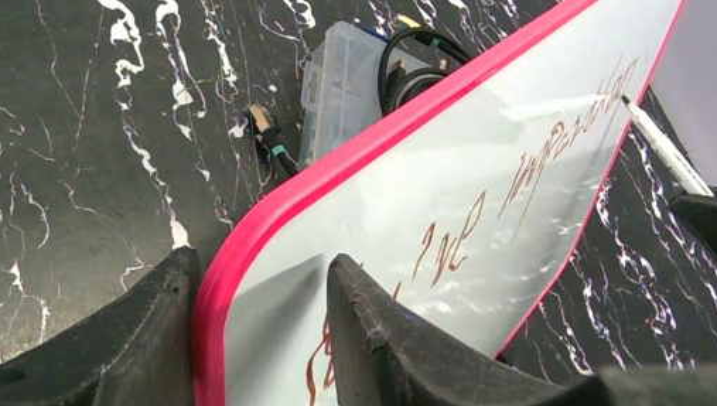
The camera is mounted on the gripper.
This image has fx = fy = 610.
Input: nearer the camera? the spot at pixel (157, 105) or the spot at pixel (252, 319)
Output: spot at pixel (252, 319)
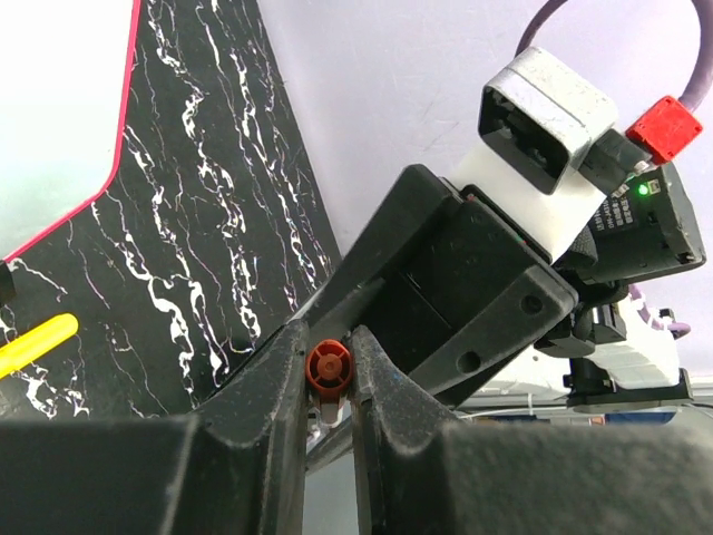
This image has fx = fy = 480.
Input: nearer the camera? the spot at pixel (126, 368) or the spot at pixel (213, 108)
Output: spot at pixel (126, 368)
